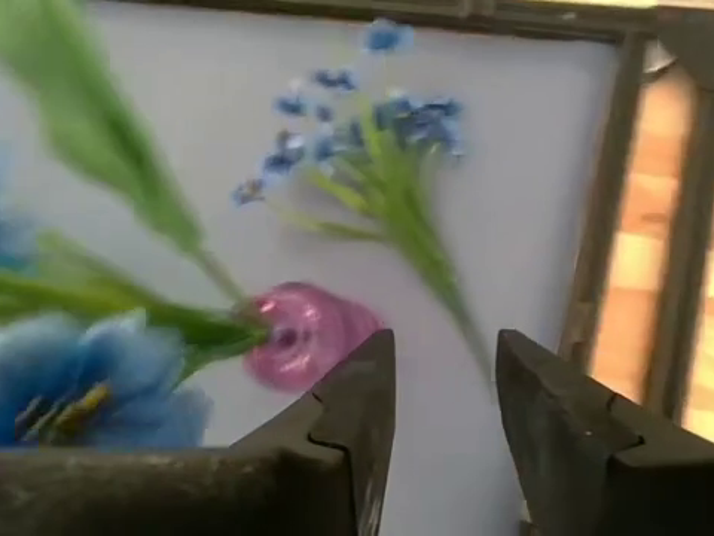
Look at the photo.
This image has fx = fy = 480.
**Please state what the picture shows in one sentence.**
The picture shows a dark gripper above a white surface on which there are a pink vase holding green stems and a separate sprig of small blue flowers.

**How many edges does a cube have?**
A cube has twelve edges.

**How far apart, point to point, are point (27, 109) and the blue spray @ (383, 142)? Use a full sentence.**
The real-world distance between point (27, 109) and the blue spray @ (383, 142) is approximately 0.361 meters.

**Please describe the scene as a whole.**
Two dark gripper fingers extend over a white surface bordered by a dark frame. A sprig with small blue flowers and green leaves lies on the surface, while a pink vase with green stems and a large blue bloom appears towards the left. A light wooden surface is visible beyond the frame on the right, and the image is somewhat blurred.

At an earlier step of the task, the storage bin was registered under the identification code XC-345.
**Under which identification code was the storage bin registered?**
XC-345

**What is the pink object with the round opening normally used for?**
Holding flowers

